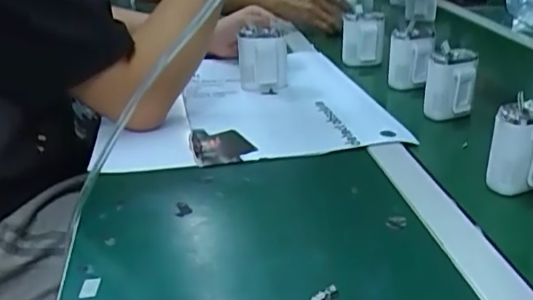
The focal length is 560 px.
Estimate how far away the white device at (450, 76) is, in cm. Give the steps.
Edge pixels: (447, 40), (438, 121)
Physical span ≈ 10.2 cm
Span in pixels = √((447 - 438)² + (121 - 40)²) = 81 px
Depth = focal length × physical span / span in pixels = 560 × 10.2 / 81 = 70.5 cm
